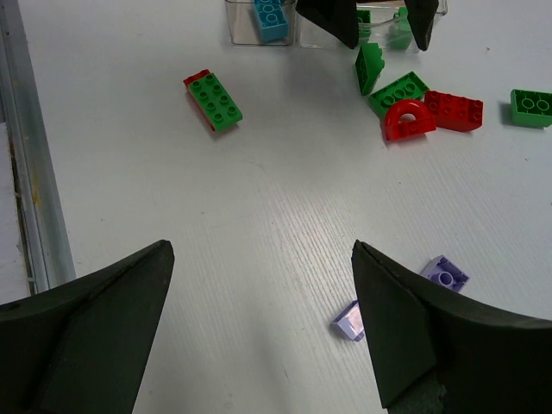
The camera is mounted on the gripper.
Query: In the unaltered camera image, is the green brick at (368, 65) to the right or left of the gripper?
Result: Right
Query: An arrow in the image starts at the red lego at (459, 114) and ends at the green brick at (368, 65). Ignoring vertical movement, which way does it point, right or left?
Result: Left
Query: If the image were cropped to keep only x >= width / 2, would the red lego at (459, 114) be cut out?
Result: No
